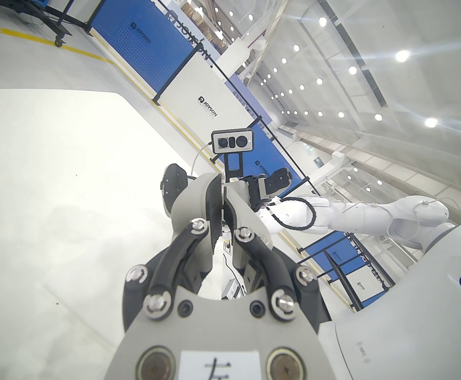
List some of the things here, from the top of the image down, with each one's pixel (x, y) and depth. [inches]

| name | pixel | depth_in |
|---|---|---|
| blue partition panel | [138, 30] | 88.2 |
| white partition panel | [197, 96] | 102.9 |
| blue partition panel | [265, 158] | 114.2 |
| blue partition panel | [342, 250] | 95.7 |

